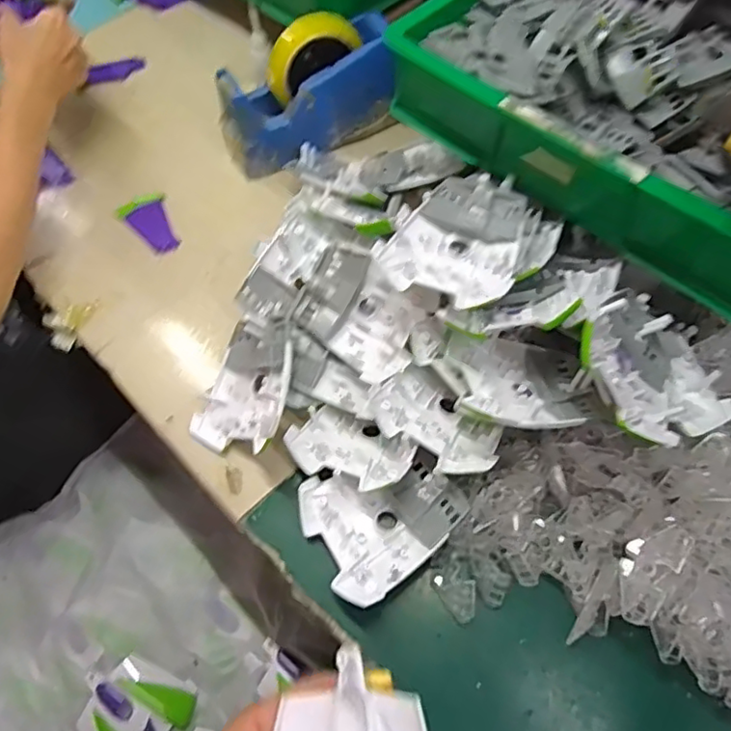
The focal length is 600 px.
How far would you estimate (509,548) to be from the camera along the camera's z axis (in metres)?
0.431

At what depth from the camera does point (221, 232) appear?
60.8 centimetres

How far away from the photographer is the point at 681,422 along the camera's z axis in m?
0.434

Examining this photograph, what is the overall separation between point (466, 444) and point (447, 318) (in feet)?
0.315

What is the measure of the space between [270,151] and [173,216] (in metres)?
0.122

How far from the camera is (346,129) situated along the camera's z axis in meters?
0.645

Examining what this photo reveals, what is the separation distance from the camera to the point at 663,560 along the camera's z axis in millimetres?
393

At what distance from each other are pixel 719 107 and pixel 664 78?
3.99 inches

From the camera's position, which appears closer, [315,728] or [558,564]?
[315,728]

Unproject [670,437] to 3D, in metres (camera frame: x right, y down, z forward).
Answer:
(0.197, 0.046, 0.390)

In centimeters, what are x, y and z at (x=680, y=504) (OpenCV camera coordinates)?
(21.4, 9.4, 41.4)

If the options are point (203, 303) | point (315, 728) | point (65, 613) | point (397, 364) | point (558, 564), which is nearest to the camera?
point (315, 728)

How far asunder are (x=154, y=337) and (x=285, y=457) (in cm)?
18.1

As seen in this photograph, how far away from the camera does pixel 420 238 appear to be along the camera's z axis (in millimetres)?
457

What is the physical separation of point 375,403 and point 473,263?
0.424 feet

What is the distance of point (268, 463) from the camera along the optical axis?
19.25 inches

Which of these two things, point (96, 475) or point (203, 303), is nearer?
point (203, 303)

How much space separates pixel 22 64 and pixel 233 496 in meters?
0.448

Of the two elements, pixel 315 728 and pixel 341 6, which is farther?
pixel 341 6

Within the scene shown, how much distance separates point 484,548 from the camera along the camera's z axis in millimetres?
435

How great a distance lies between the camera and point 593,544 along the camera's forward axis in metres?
0.425

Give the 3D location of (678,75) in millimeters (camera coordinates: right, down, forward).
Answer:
(232, -215, 441)

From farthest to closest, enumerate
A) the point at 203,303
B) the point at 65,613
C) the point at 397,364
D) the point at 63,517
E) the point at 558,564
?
the point at 63,517 → the point at 65,613 → the point at 203,303 → the point at 397,364 → the point at 558,564
